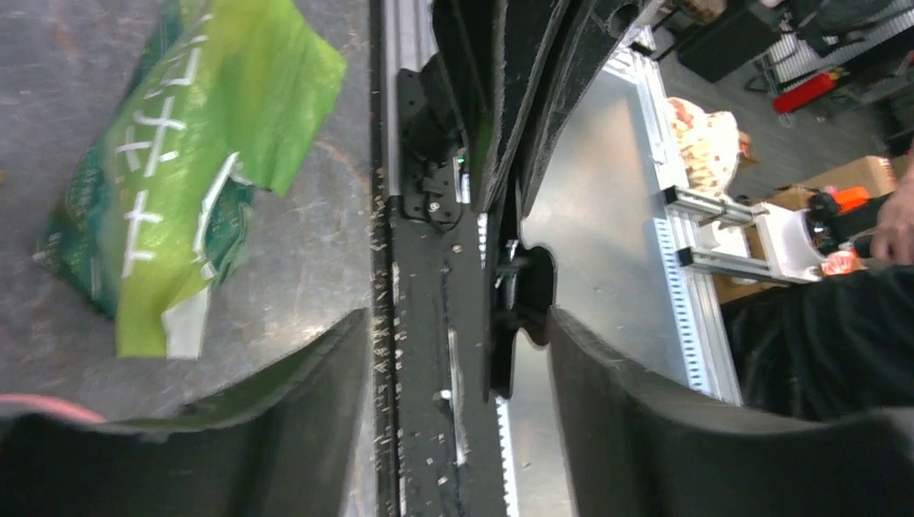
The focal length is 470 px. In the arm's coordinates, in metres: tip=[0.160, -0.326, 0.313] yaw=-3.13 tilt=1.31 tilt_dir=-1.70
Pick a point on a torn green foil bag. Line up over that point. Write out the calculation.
Torn green foil bag: pixel (230, 99)
Going straight down, the gripper lands at: (292, 401)
Error right in the picture: about -0.084 m
Error up in the picture: about 0.141 m
Picture right, in the arm's axes = (cos(yaw), sin(yaw)) = (cos(-3.13), sin(-3.13)) = (-1.000, -0.012)
Picture up, in the arm's axes = (-sin(yaw), cos(yaw)) = (0.012, -1.000)
Move = error right * picture right + error up * picture up = -0.084 * (-1.000, -0.012) + 0.141 * (0.012, -1.000) = (0.086, -0.140) m
New position = tip + move = (0.160, -0.326) + (0.086, -0.140) = (0.246, -0.466) m
Distance to move = sqrt(0.086^2 + (-0.140)^2) = 0.164 m
Lined up already (within 0.02 m)? 0.164 >= 0.02, so no
